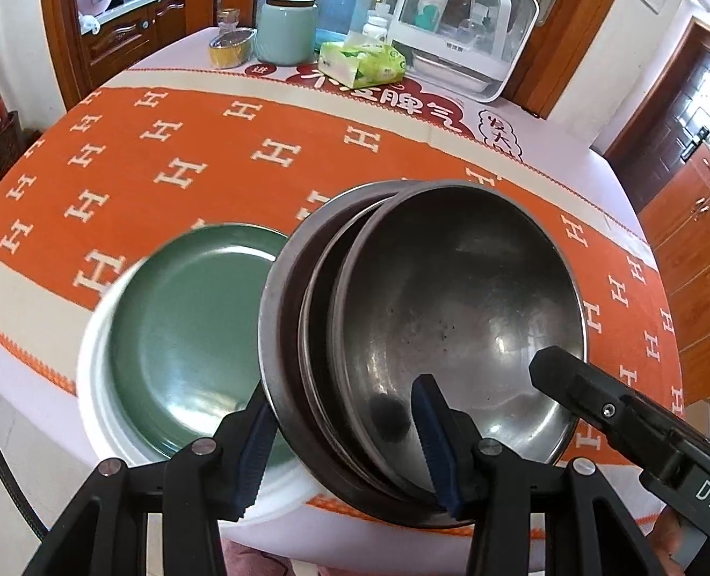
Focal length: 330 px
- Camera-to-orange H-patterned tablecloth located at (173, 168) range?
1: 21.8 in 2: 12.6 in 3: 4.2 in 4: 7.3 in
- 2
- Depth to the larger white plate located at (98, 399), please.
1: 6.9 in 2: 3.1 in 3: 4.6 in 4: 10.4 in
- 1
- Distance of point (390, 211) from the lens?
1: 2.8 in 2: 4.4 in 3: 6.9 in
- 2
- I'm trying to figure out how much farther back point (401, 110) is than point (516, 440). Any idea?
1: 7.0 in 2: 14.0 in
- 2
